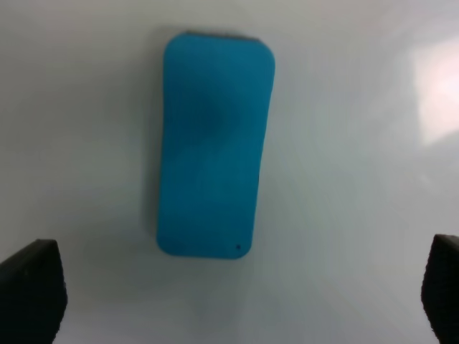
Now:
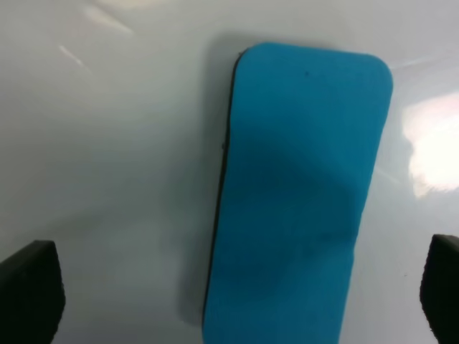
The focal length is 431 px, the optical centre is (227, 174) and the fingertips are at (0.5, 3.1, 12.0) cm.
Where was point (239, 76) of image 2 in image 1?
[167, 60]
